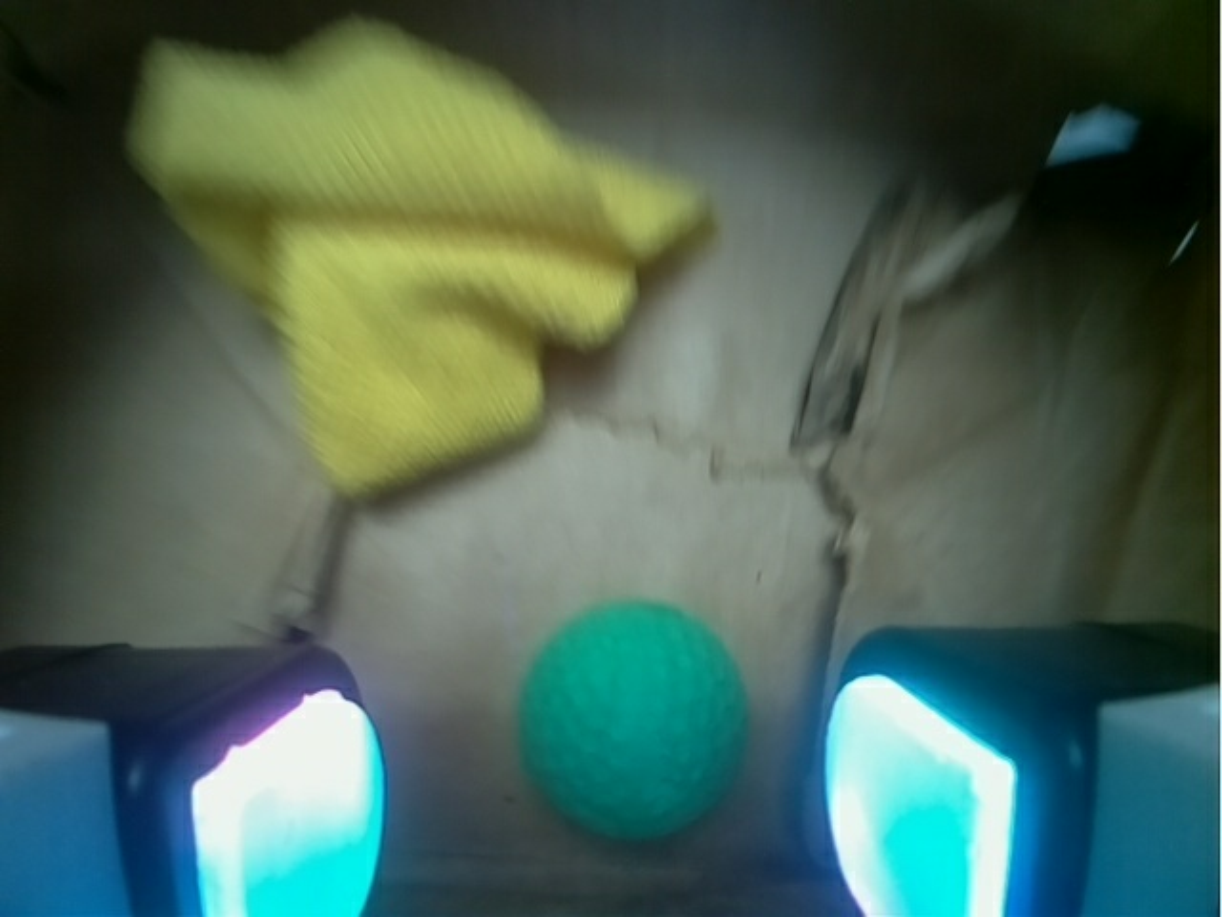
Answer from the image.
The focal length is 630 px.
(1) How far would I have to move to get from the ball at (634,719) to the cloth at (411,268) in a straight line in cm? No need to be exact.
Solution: 8
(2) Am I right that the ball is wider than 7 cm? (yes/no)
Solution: no
